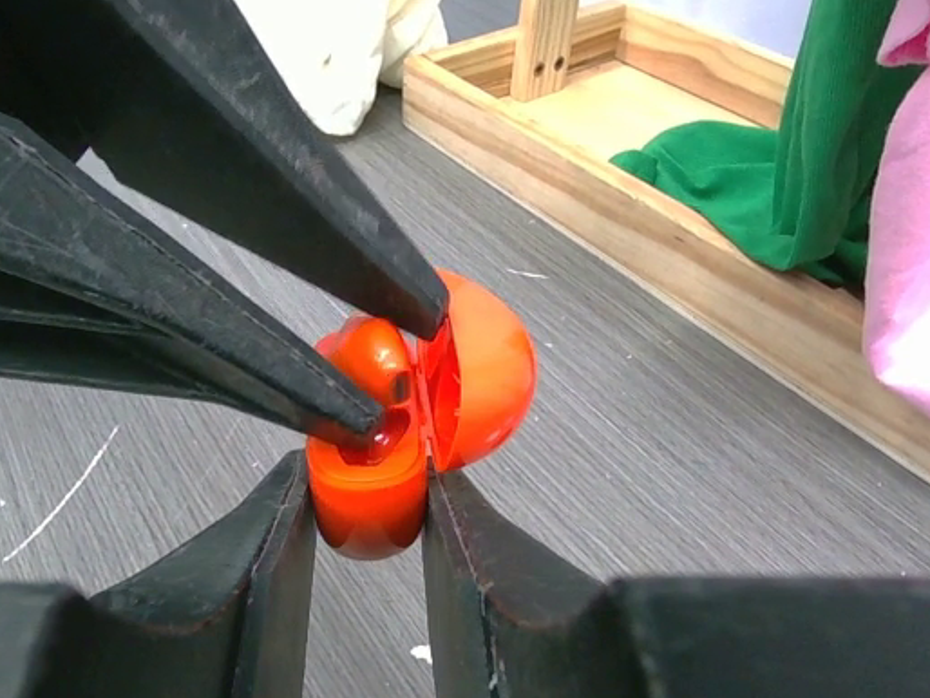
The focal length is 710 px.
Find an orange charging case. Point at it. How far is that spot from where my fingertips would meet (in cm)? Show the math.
Where the fingertips would meet: pixel (368, 469), depth ≈ 14.9 cm
Orange charging case: pixel (455, 393), depth ≈ 10.9 cm
Ahead = object depth − fingertip depth = 10.9 − 14.9 = -4.0 cm
Right of the fingertips ≈ 1.4 cm
Down from the fingertips ≈ -1.6 cm
Straight-line distance = √(ahead² + right² + down²) = √((-4.0)² + 1.4² + (-1.6)²) = 4.5 cm
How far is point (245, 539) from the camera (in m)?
0.096
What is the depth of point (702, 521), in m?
0.307
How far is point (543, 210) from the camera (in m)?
0.459
